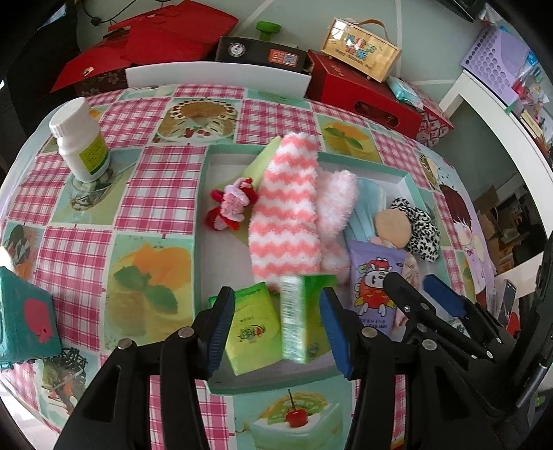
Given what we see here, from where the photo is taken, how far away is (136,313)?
0.149m

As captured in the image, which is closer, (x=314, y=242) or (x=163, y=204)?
(x=314, y=242)

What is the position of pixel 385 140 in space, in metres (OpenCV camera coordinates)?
(0.220, -0.195, 0.349)

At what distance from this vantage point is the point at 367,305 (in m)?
0.170

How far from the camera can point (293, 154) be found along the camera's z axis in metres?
0.182

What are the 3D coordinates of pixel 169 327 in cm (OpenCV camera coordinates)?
(-9.0, 7.5, 15.3)

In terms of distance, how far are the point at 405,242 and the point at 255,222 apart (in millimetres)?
169

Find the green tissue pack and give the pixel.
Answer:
(297, 322)

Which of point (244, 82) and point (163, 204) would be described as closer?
point (163, 204)

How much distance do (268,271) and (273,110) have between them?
0.868 feet

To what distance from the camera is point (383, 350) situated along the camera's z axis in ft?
0.210

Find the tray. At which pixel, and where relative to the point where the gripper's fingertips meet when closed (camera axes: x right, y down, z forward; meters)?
(204, 208), offset (-0.066, -0.063, 0.060)

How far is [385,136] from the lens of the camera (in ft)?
1.170

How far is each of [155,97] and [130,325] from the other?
1.133 feet

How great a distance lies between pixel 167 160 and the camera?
0.221m

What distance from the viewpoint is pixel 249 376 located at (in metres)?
0.148

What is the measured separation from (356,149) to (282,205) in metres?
0.212

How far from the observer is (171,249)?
0.180 m

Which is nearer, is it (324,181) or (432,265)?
(324,181)
